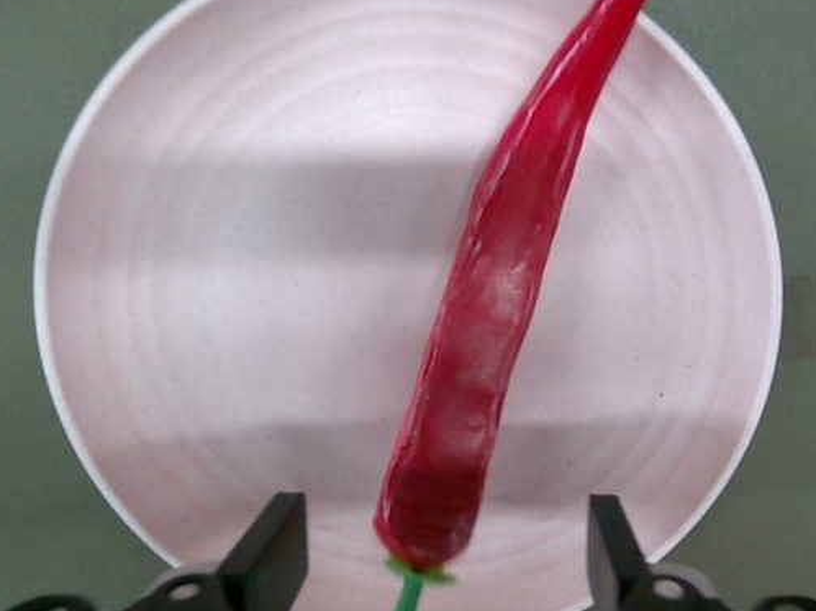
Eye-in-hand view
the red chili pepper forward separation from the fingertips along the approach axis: 0.5 inches.
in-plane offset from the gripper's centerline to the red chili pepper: 0.5 inches to the right, 2.3 inches up.
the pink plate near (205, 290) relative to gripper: 2.8 inches to the left, 2.3 inches up, 0.9 inches forward.
